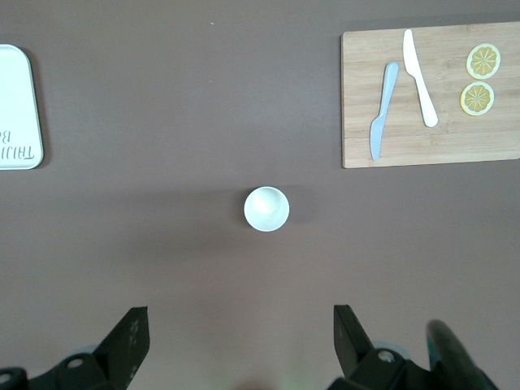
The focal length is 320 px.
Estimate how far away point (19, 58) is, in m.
0.560
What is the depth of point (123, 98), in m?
0.579
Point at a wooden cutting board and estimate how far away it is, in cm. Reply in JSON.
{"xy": [430, 139], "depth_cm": 58.4}
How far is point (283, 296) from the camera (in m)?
0.647
